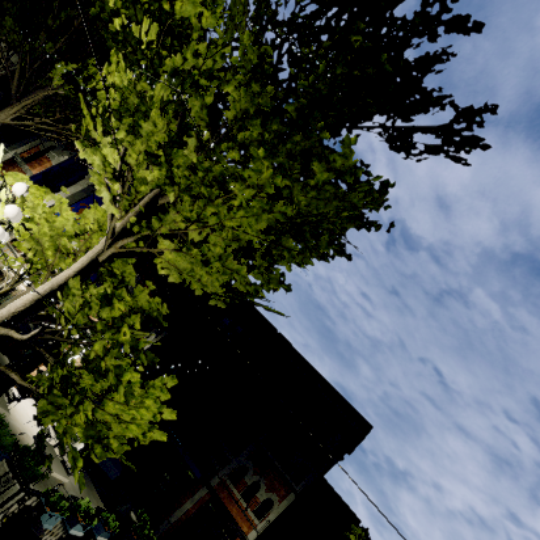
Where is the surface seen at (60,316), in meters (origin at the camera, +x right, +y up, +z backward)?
(-2.25, -0.49, -4.30)

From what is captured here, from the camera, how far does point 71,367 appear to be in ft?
14.5

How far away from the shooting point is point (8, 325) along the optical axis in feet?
16.0

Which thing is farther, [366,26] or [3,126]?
[3,126]

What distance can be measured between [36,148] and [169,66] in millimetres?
10407

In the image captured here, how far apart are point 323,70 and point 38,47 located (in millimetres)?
6739

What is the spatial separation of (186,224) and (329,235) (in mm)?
2586

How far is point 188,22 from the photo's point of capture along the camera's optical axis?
5354 mm

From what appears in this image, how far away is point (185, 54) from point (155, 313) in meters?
3.87

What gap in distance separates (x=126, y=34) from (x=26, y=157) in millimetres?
10271

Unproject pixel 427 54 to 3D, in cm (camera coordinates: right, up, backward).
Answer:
(217, 304, -600)

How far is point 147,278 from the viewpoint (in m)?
16.0

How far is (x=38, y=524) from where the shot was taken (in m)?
6.87

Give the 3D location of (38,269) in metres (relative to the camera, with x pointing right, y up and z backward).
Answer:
(-3.59, 0.03, -6.11)

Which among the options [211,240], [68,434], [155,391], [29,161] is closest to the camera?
[68,434]

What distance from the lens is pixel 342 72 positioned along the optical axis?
5.21 metres

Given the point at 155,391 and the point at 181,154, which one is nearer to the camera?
the point at 181,154

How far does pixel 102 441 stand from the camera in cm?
377

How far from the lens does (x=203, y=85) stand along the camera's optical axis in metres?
4.69

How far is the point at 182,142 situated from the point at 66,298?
7.32 ft

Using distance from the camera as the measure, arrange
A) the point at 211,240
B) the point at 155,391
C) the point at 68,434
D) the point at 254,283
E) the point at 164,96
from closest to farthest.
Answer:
the point at 68,434 < the point at 164,96 < the point at 211,240 < the point at 155,391 < the point at 254,283

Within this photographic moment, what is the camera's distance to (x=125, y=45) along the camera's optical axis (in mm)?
4107

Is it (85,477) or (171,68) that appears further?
(85,477)
